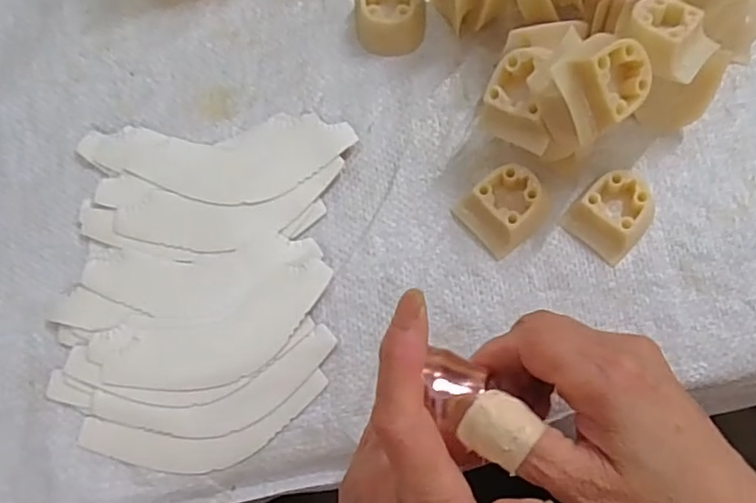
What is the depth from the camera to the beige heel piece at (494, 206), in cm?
31.7
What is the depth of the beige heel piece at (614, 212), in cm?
31.8
